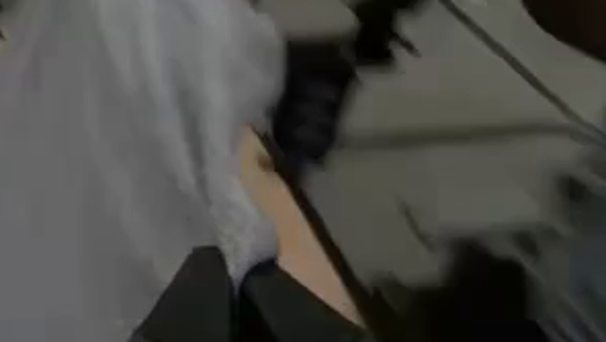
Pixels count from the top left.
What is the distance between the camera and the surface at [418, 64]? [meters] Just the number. 2.81
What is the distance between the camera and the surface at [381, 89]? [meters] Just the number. 2.61
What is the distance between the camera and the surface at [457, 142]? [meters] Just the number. 2.45
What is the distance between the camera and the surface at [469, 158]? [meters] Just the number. 2.40
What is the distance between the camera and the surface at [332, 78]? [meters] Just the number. 1.05
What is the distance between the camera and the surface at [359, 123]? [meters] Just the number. 2.39
